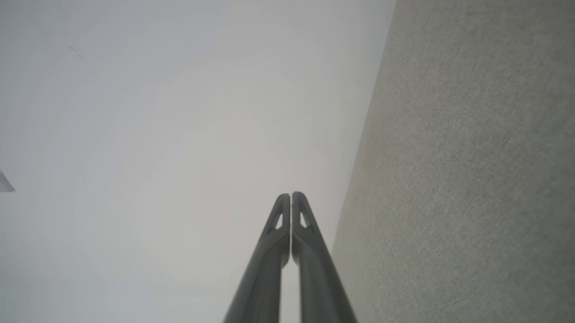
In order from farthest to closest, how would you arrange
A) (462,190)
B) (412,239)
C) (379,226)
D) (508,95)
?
1. (379,226)
2. (412,239)
3. (462,190)
4. (508,95)

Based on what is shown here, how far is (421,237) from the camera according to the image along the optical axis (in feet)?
0.691

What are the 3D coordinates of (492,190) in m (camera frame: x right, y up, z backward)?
(0.133, -0.019, -0.140)

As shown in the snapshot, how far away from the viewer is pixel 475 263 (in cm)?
15.1

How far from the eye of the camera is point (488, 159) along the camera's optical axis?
14.4 centimetres

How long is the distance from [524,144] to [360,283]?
0.318 m

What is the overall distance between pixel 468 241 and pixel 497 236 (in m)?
0.024

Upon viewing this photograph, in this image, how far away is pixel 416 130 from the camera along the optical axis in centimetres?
22.9

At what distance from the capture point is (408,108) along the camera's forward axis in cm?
24.7

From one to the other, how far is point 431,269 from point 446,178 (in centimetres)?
8.4

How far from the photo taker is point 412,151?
0.233 m

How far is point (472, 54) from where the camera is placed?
6.28 inches

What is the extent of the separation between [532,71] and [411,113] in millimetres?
124

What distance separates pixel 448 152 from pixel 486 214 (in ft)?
0.185

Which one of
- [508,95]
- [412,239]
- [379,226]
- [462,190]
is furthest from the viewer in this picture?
[379,226]

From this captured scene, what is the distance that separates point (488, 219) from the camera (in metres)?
0.142

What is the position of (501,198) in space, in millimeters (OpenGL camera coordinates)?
(134, -23, -134)

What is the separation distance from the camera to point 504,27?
0.439 ft

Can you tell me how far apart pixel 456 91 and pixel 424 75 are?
5.5 cm

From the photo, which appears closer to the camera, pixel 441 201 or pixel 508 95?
pixel 508 95

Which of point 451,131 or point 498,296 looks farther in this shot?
point 451,131

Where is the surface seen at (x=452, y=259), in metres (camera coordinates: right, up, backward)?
(0.131, -0.077, -0.172)
